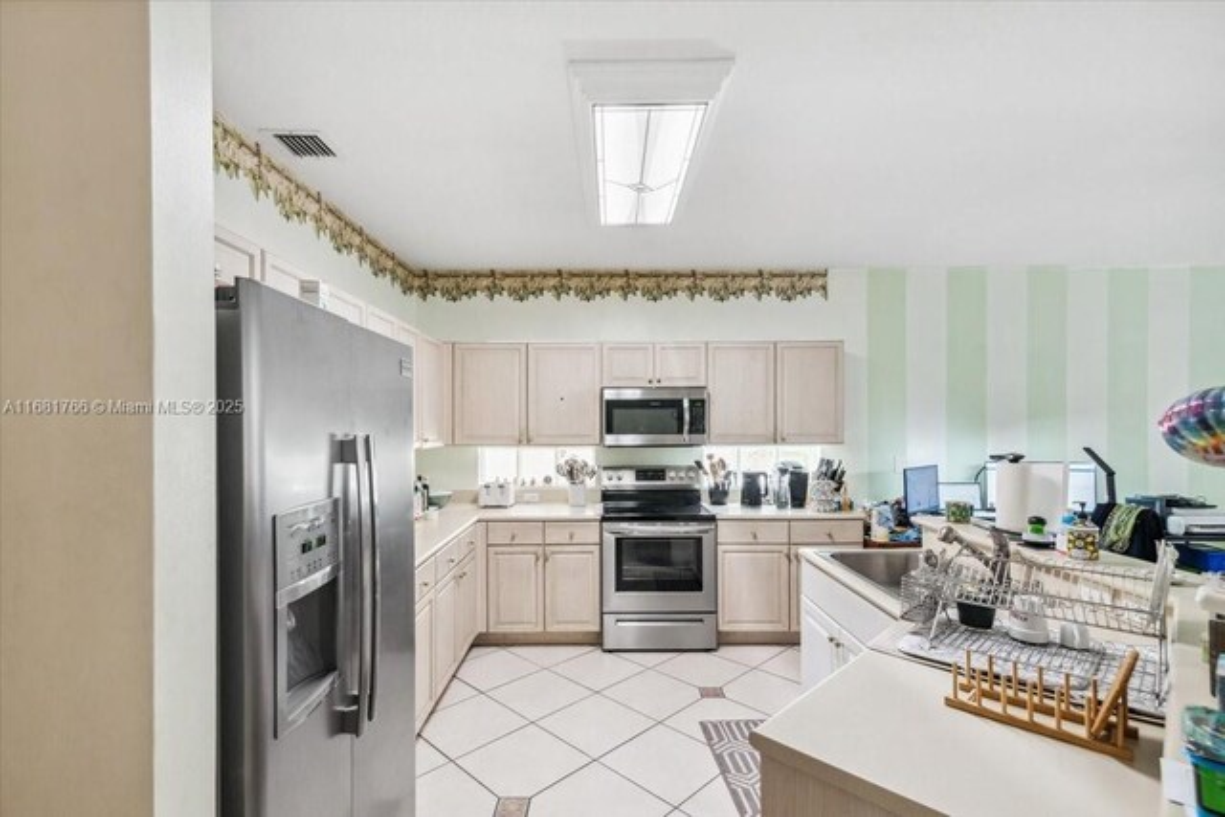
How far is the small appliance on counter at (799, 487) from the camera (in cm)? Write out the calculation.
Edges: (799, 466), (796, 508)
Actual size ≈ 31.8 cm
Size in the image = √((799 − 796)² + (508 − 466)²) = 42 px
Focal length ≈ 530 px
Depth = focal length × actual size / size in the image = 530 × 31.8 / 42 = 401.3 cm
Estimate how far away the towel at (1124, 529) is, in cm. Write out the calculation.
Edges: (1128, 504), (1111, 551)
Actual size ≈ 17.8 cm
Size in the image = √((1128 − 1111)² + (551 − 504)²) = 50 px
Depth = focal length × actual size / size in the image = 530 × 17.8 / 50 = 188.7 cm
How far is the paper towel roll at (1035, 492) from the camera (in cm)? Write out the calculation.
Edges: (994, 496), (1067, 496)
Actual size ≈ 26.2 cm
Size in the image = 1067 − 994 = 73 px
Depth = focal length × actual size / size in the image = 530 × 26.2 / 73 = 190.2 cm
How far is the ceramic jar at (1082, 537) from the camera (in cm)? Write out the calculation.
Edges: (1082, 518), (1082, 560)
Actual size ≈ 13.9 cm
Size in the image = 560 − 518 = 42 px
Depth = focal length × actual size / size in the image = 530 × 13.9 / 42 = 175.4 cm
